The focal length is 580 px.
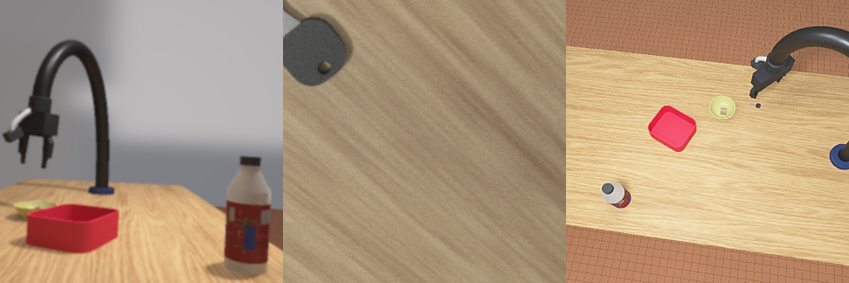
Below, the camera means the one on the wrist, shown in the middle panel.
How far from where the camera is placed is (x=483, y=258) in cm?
21.4

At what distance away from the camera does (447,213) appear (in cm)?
20.4

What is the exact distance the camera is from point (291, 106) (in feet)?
0.588

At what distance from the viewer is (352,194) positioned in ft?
0.642

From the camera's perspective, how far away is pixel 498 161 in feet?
0.646

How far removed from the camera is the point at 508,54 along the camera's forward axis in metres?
0.181
